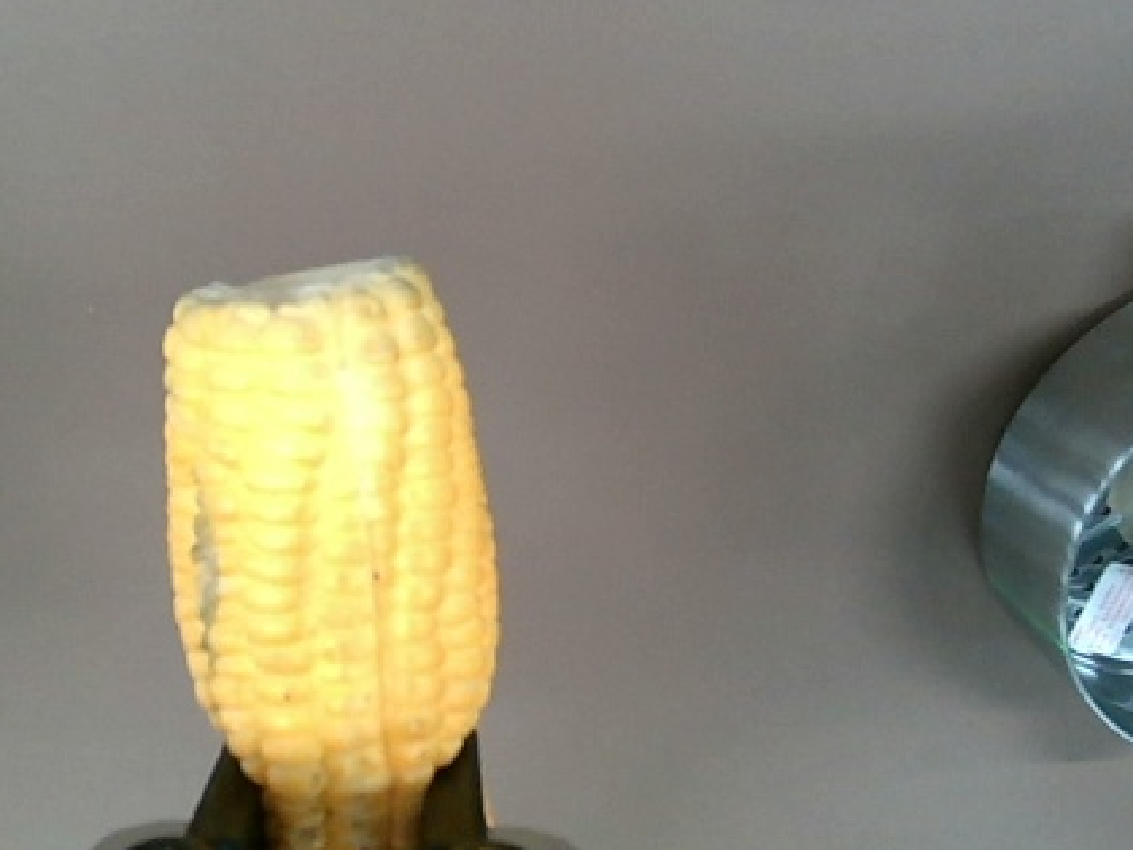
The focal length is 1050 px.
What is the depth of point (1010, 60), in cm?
44.7
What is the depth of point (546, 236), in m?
0.48
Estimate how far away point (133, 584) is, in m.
0.55
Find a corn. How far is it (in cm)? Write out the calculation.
Location: (333, 573)
Edge pixels: (193, 675), (493, 644)
Size in the image = √((493 − 193)² + (675 − 644)²) = 302 px
Actual size ≈ 4.1 cm
Distance = focal length × actual size / size in the image = 1050 × 4.1 / 302 = 14.3 cm
